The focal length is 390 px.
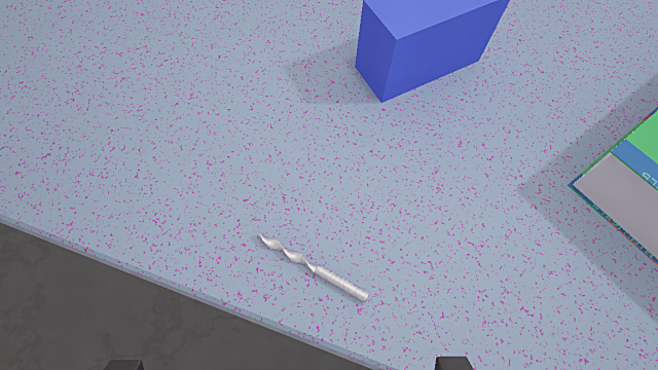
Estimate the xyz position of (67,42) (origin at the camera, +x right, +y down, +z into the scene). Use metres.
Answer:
(-0.164, -0.089, 0.246)

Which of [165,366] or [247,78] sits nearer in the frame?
[247,78]

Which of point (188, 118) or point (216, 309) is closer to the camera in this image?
point (188, 118)

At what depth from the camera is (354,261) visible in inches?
7.44

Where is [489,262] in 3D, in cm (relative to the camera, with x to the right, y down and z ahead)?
(7.8, 3.8, 19.1)

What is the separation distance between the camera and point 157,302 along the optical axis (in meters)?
0.948

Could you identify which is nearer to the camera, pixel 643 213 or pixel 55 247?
pixel 643 213

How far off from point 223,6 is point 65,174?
145 millimetres

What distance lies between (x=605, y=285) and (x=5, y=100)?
334mm

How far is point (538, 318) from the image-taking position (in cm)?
18.0

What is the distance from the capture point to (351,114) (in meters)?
0.228

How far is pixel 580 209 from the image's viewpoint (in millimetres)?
205

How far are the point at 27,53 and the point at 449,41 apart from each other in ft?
0.829

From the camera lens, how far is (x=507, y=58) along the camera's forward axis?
0.251m

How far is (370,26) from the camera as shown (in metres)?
0.205

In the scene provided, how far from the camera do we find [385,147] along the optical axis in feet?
0.717

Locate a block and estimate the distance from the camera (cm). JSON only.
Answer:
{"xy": [421, 40], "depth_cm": 19.9}

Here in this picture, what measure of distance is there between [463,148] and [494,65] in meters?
0.069
